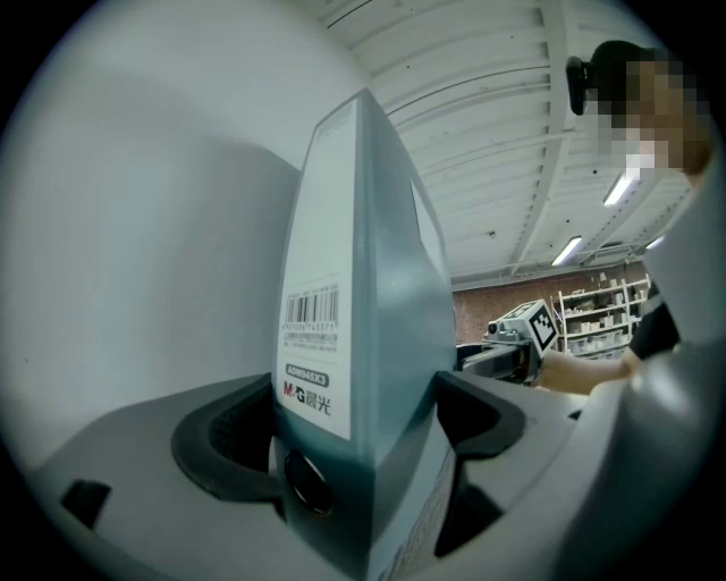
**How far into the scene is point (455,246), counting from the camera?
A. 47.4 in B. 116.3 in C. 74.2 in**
B.

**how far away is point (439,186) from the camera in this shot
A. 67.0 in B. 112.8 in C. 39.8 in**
A.

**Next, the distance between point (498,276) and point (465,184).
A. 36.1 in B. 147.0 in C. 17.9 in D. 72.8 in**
B.

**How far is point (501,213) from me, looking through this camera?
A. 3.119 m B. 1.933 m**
B.

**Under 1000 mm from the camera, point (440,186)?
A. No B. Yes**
A.

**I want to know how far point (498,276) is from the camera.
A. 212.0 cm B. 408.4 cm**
B.

